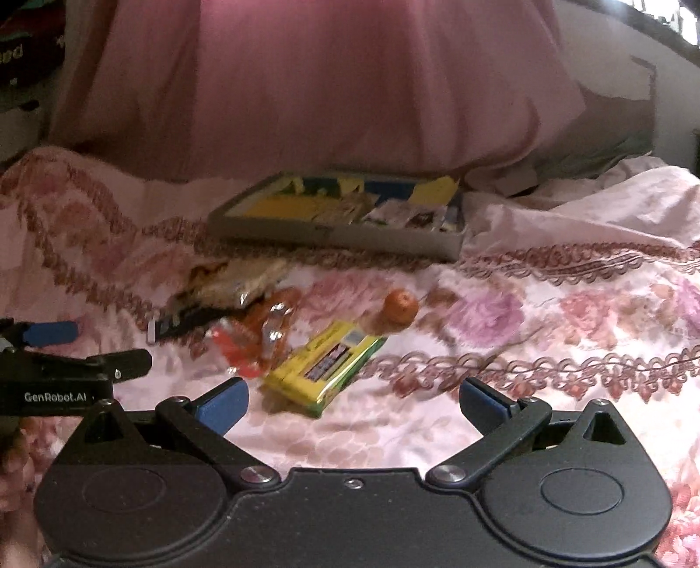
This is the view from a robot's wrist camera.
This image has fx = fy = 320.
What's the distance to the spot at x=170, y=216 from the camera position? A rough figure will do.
522 millimetres
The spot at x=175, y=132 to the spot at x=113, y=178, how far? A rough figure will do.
275 millimetres
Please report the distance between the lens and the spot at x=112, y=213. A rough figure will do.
500 millimetres
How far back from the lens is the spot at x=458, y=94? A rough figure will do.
497 millimetres
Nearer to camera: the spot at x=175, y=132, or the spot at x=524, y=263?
The spot at x=524, y=263
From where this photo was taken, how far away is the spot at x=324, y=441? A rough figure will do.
215 millimetres
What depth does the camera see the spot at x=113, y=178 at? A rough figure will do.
532 millimetres
